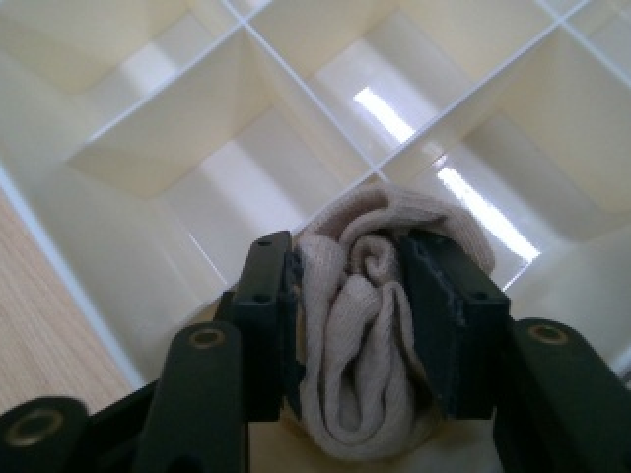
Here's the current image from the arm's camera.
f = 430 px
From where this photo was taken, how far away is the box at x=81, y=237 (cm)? 9.6 cm or so.
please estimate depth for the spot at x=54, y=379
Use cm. Roughly 15.7 cm from the viewpoint.
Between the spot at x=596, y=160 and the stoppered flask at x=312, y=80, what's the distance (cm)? I don't see a stoppered flask.
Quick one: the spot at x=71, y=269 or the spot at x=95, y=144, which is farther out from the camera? The spot at x=95, y=144 is more distant.
